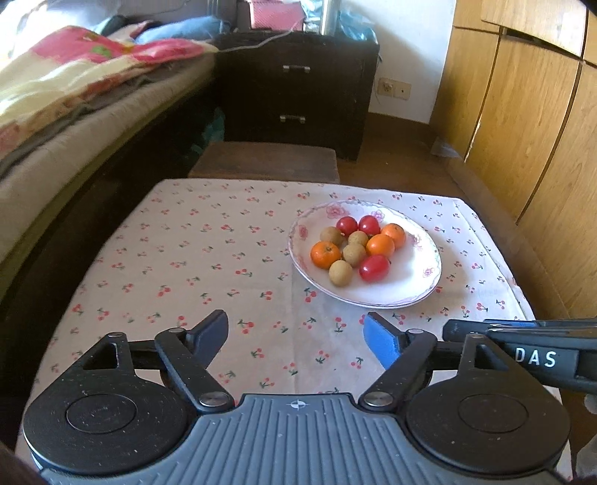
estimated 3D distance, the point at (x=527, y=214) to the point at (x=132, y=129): 41.7 in.
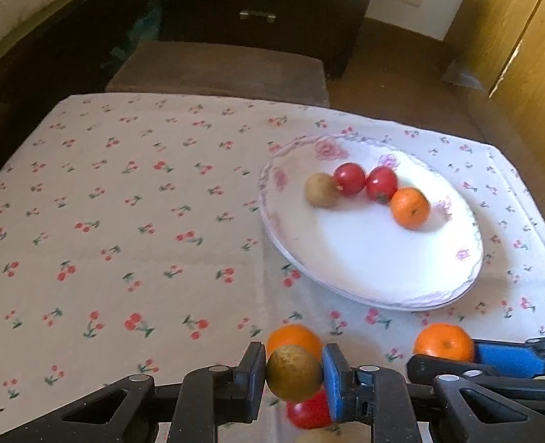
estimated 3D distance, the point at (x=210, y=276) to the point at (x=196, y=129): 7.2 in.
